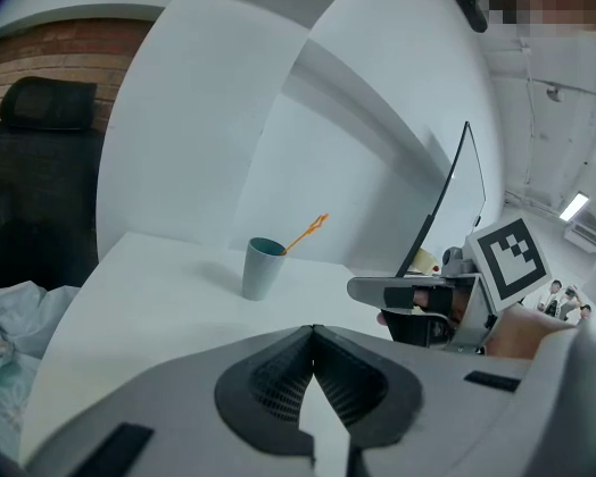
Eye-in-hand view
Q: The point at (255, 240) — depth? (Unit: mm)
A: 343
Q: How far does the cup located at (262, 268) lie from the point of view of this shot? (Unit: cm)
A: 30.9
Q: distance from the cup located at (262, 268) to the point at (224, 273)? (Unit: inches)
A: 5.5
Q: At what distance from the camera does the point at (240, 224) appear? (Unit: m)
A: 0.673
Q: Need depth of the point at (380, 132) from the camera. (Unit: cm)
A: 73.4
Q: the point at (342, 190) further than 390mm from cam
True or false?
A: True.
